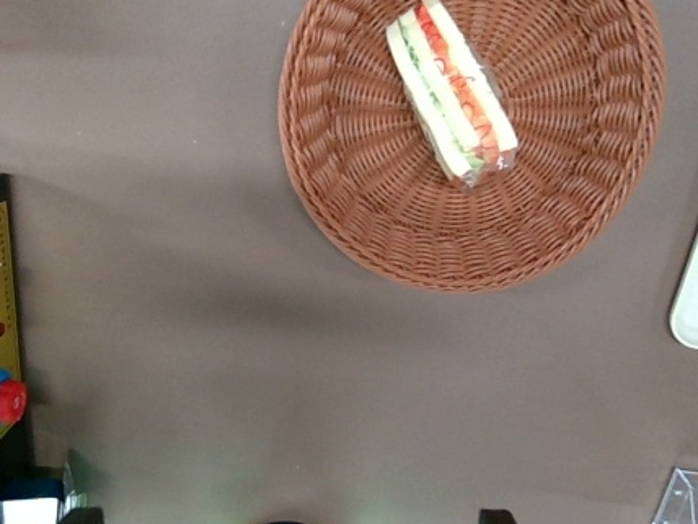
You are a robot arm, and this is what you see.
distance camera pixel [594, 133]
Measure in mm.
537mm
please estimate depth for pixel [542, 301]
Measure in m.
0.606m
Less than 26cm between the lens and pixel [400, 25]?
no
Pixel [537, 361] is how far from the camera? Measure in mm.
627mm
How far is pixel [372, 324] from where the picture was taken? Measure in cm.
62.1cm
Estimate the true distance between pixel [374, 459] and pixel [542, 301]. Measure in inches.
9.7in
